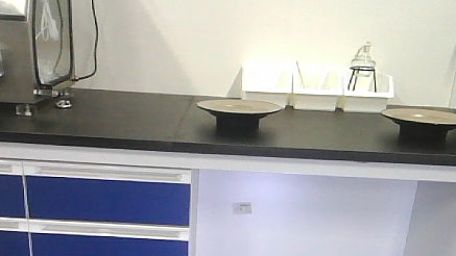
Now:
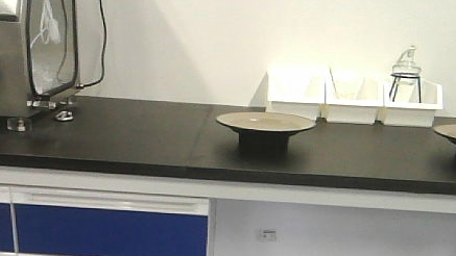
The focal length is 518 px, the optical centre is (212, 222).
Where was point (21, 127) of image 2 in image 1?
[28, 112]
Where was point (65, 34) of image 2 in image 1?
[61, 33]
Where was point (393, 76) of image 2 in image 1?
[352, 69]
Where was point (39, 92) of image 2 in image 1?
[42, 82]
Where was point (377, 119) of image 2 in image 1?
[337, 106]
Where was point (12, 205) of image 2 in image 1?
[23, 177]
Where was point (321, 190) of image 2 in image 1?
[284, 161]
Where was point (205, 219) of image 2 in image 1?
[188, 186]
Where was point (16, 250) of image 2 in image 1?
[27, 216]
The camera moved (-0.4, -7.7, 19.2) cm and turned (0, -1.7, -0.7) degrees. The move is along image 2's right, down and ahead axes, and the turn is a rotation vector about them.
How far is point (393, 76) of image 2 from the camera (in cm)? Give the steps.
Match in image 1: (352, 69)
Lens distortion: small
With the camera's turn undone = (352, 69) rotated by (0, 1.7, 0.7) degrees = (371, 70)
Parallax in x = 371 − 393 = -22 px
Pixels from centre = 371 − 212 = 159 px
Depth = (focal length × move right − pixels from centre × move ahead) ÷ parallax = (518 × (-0.4) − 159 × 19.2) ÷ (-22) = (-207.2 − 3052.8) ÷ (-22) = -3260 ÷ (-22) = 148.2 cm
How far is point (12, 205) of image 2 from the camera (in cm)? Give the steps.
Match in image 1: (23, 177)
Lens distortion: small
With the camera's turn undone = (23, 177) rotated by (0, 1.7, 0.7) degrees = (41, 175)
Parallax in y = 175 − 205 = -30 px
Pixels from centre = 175 − 222 = -47 px
Depth = (focal length × move down − pixels from centre × move ahead) ÷ parallax = (518 × (-7.7) − (-47) × 19.2) ÷ (-30) = (-3988.6 − (-902.4)) ÷ (-30) = -3086.2 ÷ (-30) = 102.9 cm
